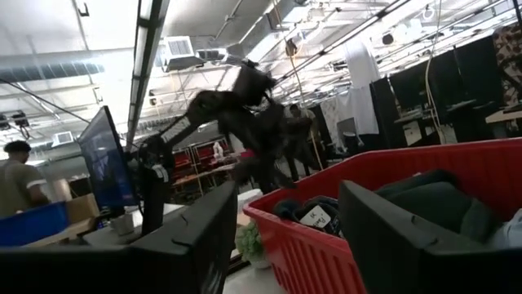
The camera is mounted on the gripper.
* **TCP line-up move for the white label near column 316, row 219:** right by 3.5 inches, down by 9.5 inches
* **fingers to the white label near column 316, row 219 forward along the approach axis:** 12.6 inches
